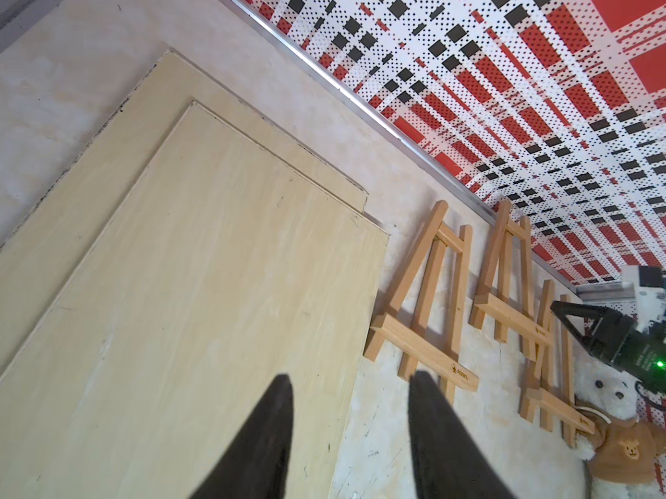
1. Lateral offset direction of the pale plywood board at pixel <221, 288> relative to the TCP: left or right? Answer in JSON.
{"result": "left"}
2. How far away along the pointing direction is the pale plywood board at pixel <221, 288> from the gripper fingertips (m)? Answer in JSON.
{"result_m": 0.198}
